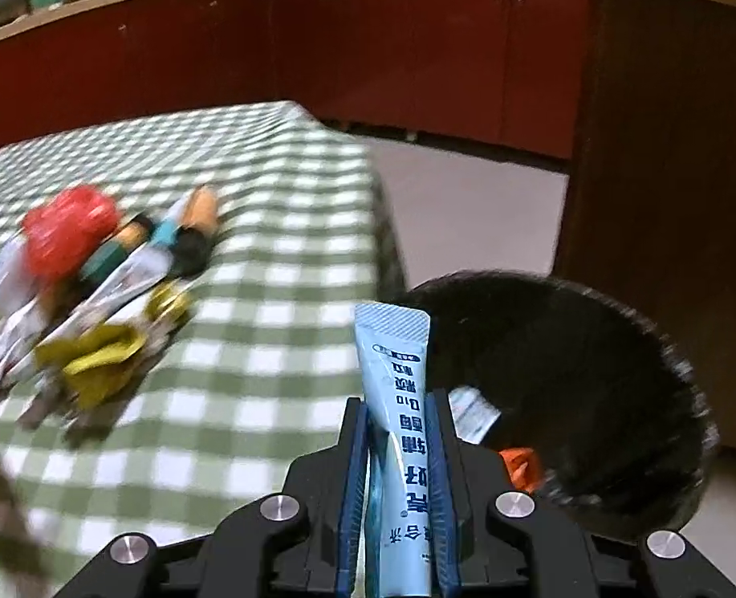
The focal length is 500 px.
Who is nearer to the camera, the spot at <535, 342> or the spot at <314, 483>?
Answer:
spot at <314, 483>
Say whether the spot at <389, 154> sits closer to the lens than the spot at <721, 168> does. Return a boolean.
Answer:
False
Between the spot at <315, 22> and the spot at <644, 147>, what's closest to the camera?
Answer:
spot at <644, 147>
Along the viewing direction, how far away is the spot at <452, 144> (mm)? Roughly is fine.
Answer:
1967
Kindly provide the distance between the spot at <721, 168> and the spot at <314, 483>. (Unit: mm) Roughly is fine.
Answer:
618
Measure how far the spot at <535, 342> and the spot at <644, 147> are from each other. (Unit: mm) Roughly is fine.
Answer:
356
